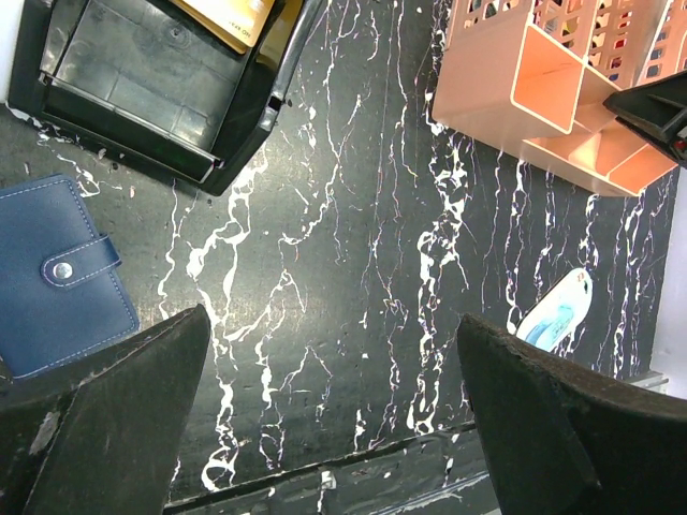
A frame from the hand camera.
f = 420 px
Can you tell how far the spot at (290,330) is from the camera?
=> 34.9 cm
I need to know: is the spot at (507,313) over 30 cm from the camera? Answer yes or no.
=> yes
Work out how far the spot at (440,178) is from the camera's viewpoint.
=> 41.0 cm
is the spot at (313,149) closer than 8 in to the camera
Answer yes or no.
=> no
